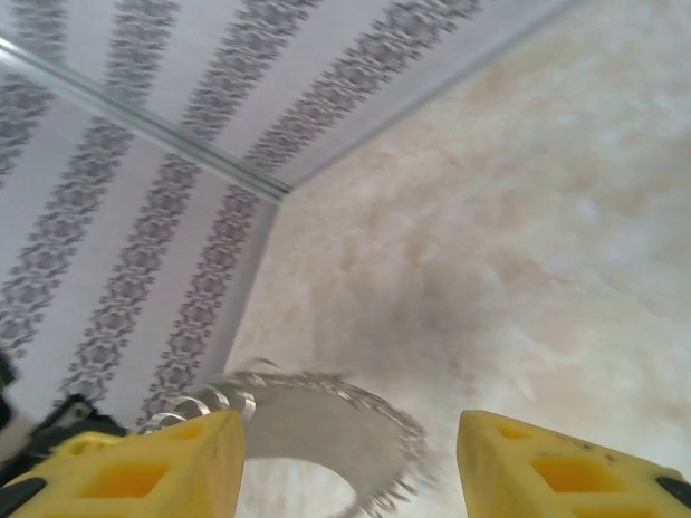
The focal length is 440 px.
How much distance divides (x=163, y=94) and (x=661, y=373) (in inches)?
31.86

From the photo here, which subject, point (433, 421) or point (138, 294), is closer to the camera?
point (433, 421)

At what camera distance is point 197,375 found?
82.8cm

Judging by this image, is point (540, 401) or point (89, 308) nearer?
point (540, 401)

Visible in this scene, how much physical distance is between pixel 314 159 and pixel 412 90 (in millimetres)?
283

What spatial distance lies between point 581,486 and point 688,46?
1.107 ft

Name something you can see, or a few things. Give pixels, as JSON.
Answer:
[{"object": "blurred keyring", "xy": [326, 423]}]

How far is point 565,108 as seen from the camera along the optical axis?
1.169 ft

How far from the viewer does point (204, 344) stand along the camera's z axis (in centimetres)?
84.5

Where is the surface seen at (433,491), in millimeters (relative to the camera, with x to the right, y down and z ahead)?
(64, 169, 314)

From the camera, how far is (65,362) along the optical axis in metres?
0.72

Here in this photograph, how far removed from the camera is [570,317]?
28.0cm

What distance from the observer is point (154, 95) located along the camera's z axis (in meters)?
0.78

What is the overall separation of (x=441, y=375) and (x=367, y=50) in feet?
1.38

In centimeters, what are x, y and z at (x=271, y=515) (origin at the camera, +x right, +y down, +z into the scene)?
(-8.2, 28.5, 48.0)

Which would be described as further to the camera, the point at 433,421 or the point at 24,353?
the point at 24,353

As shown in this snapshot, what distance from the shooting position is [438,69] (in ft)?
1.82

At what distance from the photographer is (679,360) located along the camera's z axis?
0.22 meters
